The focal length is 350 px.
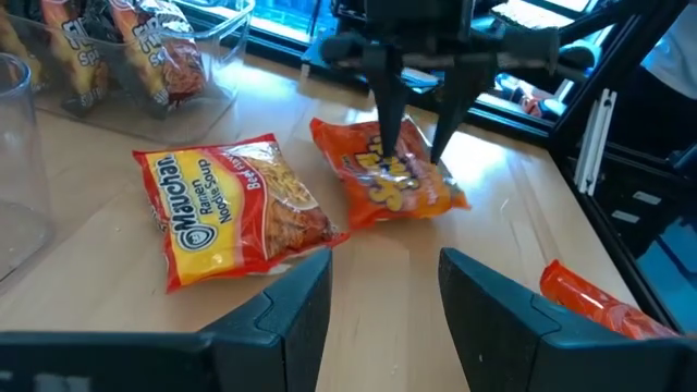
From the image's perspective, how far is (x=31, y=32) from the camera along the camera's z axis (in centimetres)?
28.2

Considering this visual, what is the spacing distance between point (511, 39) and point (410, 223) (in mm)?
172

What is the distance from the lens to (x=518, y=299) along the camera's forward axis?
71 mm

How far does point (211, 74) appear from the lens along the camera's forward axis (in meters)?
0.335

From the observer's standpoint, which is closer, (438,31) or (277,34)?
(438,31)

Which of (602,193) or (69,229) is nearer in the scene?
(69,229)

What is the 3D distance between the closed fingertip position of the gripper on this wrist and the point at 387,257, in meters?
0.188

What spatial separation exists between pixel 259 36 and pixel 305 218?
0.428m

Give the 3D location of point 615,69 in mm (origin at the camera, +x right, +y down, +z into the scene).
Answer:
(361, -179, 476)

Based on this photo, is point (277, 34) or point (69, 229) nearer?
point (69, 229)

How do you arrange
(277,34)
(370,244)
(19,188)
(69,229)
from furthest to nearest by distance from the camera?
(277,34) > (370,244) > (69,229) > (19,188)

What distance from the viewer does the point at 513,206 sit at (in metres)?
0.410

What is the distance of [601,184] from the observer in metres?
0.580

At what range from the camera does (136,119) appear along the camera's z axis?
1.032 ft

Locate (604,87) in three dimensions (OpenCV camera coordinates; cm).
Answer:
(35.8, -15.9, 49.3)

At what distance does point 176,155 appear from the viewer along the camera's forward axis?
0.270 metres

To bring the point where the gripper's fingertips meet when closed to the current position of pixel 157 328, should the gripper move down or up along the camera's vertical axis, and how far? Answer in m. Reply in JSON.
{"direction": "down", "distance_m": 0.055}

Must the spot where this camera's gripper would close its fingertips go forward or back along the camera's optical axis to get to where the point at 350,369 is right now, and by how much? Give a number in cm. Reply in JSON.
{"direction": "forward", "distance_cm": 10.6}

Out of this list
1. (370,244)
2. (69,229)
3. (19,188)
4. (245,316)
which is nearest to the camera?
(245,316)

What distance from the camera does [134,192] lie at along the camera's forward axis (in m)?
0.274

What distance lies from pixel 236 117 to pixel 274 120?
4.2 cm

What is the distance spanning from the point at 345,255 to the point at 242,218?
90 mm

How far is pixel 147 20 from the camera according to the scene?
294 mm

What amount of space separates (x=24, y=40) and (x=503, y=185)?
49.8cm

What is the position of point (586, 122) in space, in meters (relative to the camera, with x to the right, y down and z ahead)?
(0.350, -0.115, 0.521)

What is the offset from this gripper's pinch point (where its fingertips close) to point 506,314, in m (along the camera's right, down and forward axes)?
(0.020, 0.003, -0.042)
